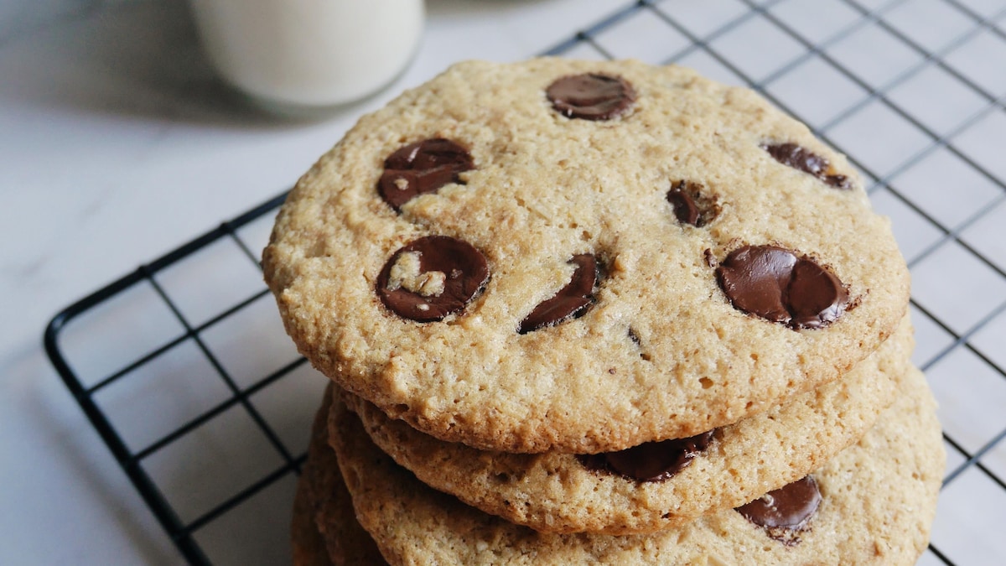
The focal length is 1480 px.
Need depth of the chocolate chunk located at (650, 459) from the camera. In cm, please. Just the number.
=> 19.9
I need the actual distance from the chocolate chunk located at (650, 459) to the top cookie located at (580, 255), not the on-screen one. In cm, please. Just the number.
=> 3.0
What depth would a depth sensor at the camera report for the spot at pixel (878, 456), in cm? Just the number.
=> 22.1
What's the depth to the top cookie located at (580, 255), in cm? Just the number.
=> 20.7
